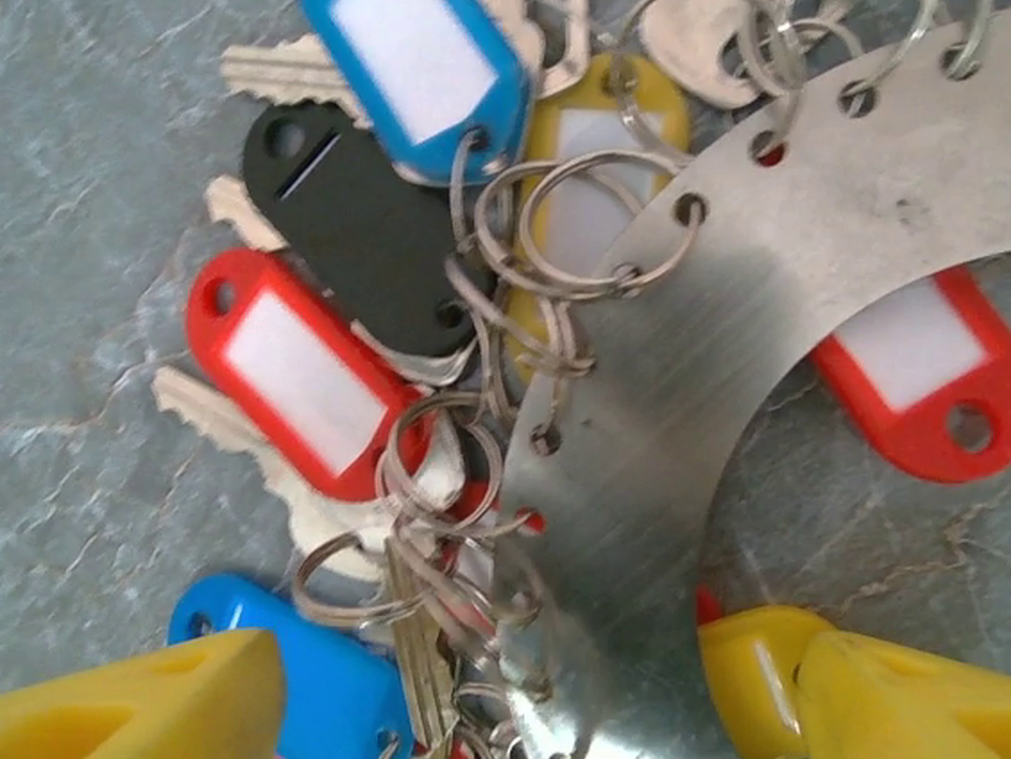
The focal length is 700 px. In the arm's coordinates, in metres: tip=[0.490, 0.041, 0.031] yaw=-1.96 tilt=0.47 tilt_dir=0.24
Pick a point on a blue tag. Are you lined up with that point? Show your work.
Blue tag: pixel (433, 72)
Going straight down, the gripper lands at: (552, 646)
Offset right in the picture ≈ -0.015 m
Offset up in the picture ≈ 0.079 m
Picture right, in the arm's axes = (cos(yaw), sin(yaw)) = (cos(-1.96), sin(-1.96)) = (-0.379, -0.925)
Picture up, in the arm's axes = (-sin(yaw), cos(yaw)) = (0.925, -0.379)
Move = offset right * picture right + offset up * picture up = -0.015 * (-0.379, -0.925) + 0.079 * (0.925, -0.379) = (0.079, -0.016) m
Goal = tip + move = (0.490, 0.041) + (0.079, -0.016) = (0.569, 0.025) m
Distance to move = sqrt(0.079^2 + (-0.016)^2) = 0.081 m
Lined up (within 0.02 m)? 0.081 >= 0.02, so no
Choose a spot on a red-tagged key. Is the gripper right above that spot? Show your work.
Red-tagged key: pixel (322, 396)
Going straight down, the gripper lands at: (552, 646)
Offset right in the picture ≈ -0.037 m
Offset up in the picture ≈ 0.034 m
Picture right, in the arm's axes = (cos(yaw), sin(yaw)) = (cos(-1.96), sin(-1.96)) = (-0.379, -0.925)
Picture up, in the arm's axes = (-sin(yaw), cos(yaw)) = (0.925, -0.379)
Move = offset right * picture right + offset up * picture up = -0.037 * (-0.379, -0.925) + 0.034 * (0.925, -0.379) = (0.045, 0.021) m
Goal = tip + move = (0.490, 0.041) + (0.045, 0.021) = (0.535, 0.062) m
Distance to move = sqrt(0.045^2 + 0.021^2) = 0.050 m
Lined up (within 0.02 m)? 0.050 >= 0.02, so no
